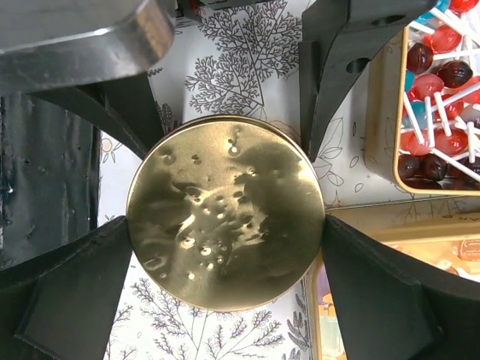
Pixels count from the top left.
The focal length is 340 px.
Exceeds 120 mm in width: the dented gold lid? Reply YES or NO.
NO
